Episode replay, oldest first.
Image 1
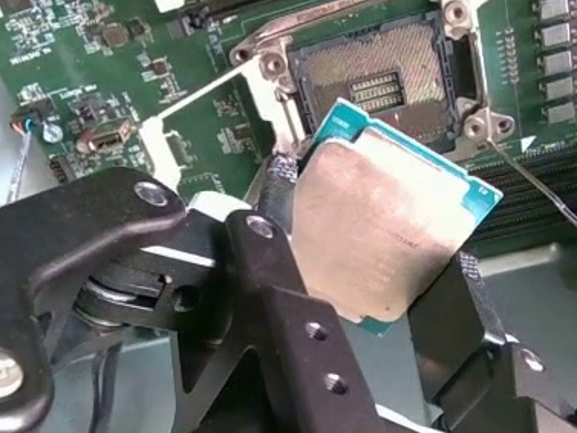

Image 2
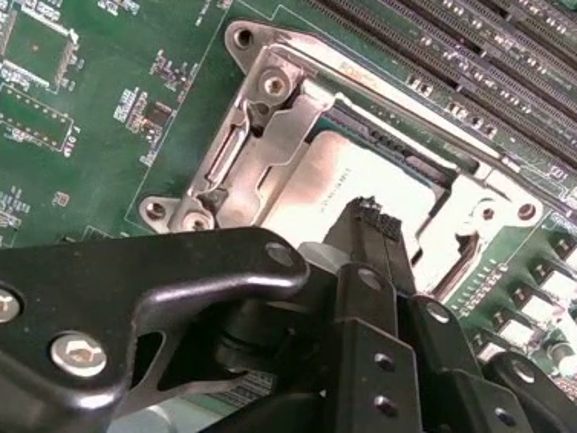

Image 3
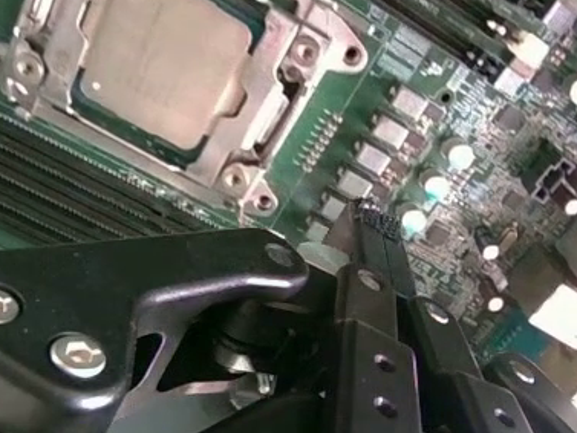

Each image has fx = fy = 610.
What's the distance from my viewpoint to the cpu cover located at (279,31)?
Approx. 178mm.

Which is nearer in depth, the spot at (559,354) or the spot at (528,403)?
The spot at (528,403).

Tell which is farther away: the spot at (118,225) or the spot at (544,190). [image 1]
The spot at (544,190).

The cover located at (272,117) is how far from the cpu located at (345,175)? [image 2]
Approx. 25mm.

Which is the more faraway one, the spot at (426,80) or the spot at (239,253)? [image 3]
The spot at (426,80).

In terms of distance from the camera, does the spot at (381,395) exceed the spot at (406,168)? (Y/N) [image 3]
N.

